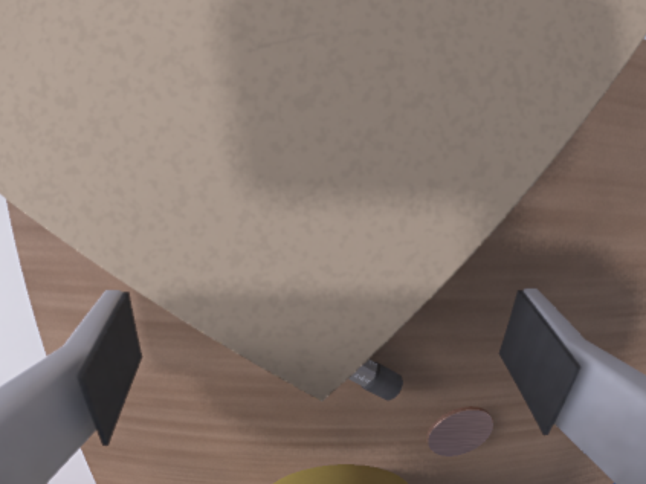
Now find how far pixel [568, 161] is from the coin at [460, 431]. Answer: 95mm
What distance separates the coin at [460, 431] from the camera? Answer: 144mm
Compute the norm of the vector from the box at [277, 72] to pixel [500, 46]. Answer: 37mm
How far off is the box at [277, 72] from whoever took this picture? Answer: 66mm
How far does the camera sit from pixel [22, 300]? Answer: 119mm
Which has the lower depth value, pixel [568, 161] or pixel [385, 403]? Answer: pixel [568, 161]
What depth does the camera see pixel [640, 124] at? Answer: 105mm
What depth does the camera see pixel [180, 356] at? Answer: 128mm
